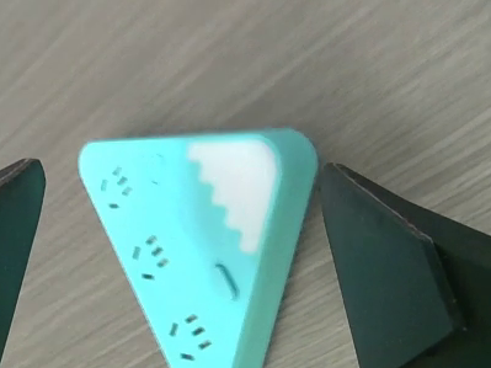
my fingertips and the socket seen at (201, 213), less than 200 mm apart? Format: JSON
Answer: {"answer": true}
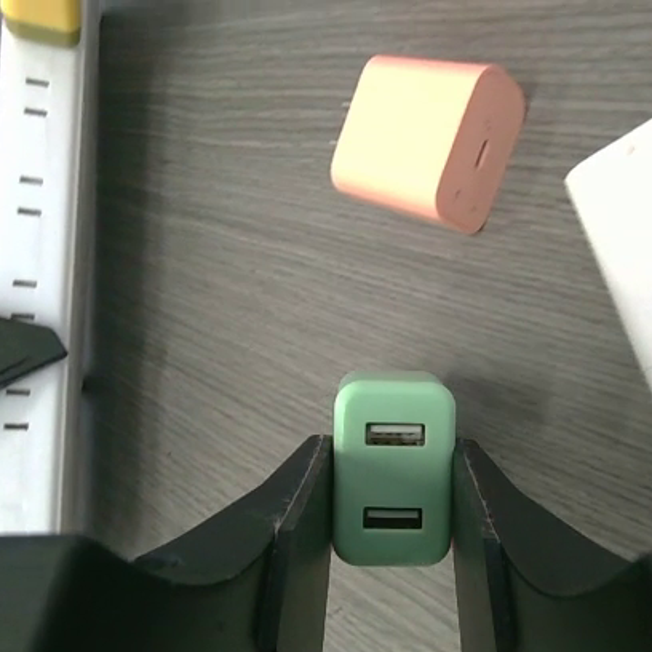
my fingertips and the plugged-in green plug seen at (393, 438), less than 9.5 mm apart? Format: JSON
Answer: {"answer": false}
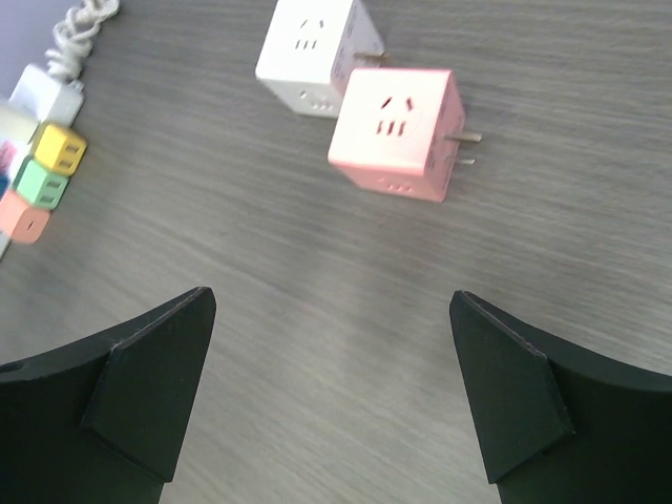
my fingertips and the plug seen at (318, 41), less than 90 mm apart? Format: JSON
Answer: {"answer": false}
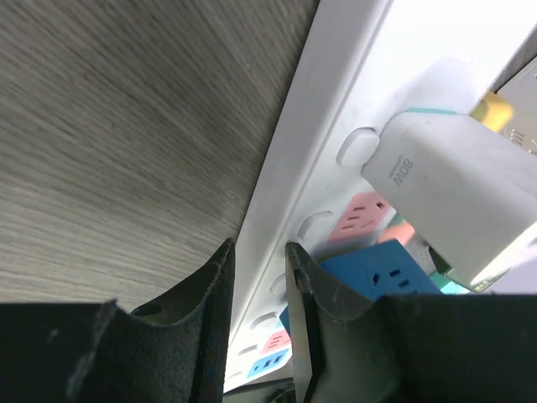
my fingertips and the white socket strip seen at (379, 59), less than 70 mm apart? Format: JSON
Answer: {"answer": false}
